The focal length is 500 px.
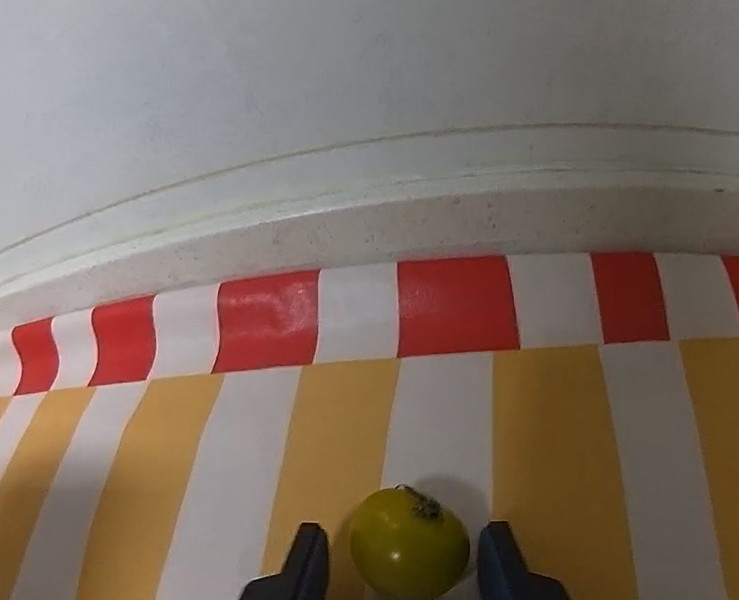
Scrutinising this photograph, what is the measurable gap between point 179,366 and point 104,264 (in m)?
0.061

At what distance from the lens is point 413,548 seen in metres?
0.100

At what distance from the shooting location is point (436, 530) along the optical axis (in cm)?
10.3

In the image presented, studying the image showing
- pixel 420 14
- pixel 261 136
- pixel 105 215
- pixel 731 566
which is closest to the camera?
pixel 731 566

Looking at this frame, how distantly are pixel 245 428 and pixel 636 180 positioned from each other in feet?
0.561

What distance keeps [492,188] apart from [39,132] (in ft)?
0.638

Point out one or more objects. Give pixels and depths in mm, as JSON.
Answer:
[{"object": "yellow-green tomato", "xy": [408, 543], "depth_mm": 101}]

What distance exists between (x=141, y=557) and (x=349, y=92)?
0.174 m

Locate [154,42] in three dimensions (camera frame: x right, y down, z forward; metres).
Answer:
(-0.081, -0.101, 0.162)

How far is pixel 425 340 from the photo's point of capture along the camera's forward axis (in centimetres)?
18.2

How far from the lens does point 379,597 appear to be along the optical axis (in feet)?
0.370

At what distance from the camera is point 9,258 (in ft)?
0.738

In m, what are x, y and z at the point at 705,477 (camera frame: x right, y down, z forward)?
(0.099, 0.048, 0.117)

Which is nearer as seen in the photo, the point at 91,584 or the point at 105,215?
the point at 91,584

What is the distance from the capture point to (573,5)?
0.473ft

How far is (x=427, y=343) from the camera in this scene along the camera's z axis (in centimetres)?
18.1

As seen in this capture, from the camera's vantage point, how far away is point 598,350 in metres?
0.163

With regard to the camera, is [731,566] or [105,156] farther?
[105,156]
